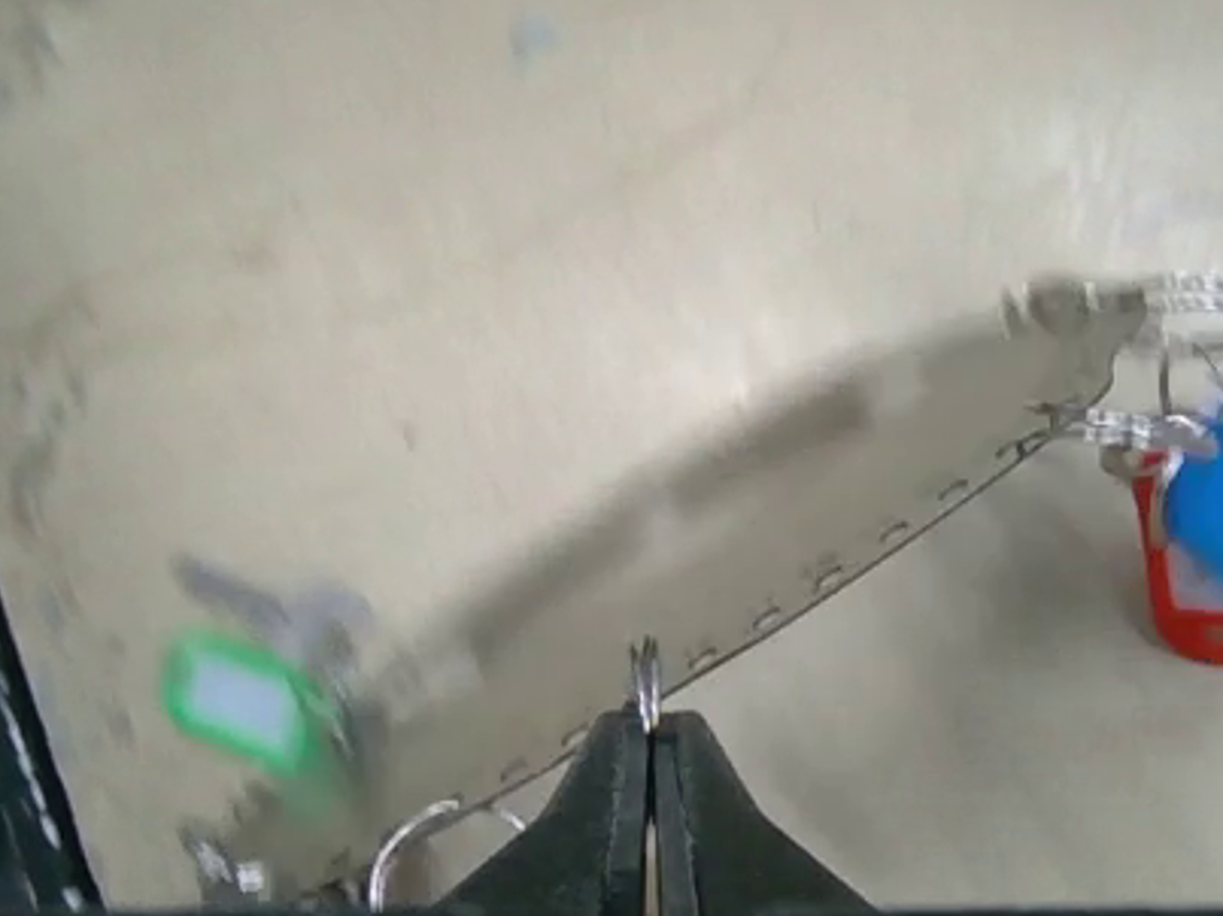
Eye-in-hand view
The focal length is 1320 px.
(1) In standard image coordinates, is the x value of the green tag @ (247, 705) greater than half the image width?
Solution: No
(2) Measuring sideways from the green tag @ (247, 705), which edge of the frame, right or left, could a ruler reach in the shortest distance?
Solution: Left
